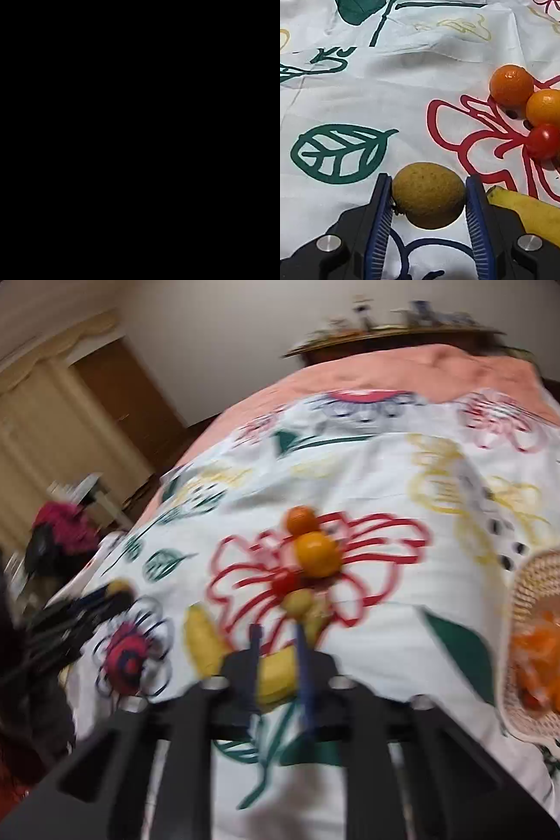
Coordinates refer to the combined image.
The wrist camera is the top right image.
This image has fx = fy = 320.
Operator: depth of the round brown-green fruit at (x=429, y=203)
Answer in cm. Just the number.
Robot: 11.4
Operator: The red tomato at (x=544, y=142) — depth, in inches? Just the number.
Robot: 9.0
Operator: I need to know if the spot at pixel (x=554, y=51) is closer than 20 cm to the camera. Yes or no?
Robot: no
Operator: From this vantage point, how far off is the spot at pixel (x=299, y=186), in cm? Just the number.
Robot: 16.6
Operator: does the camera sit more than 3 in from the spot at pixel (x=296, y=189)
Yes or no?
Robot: yes
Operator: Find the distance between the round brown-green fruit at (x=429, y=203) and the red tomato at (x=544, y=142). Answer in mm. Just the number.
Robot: 148
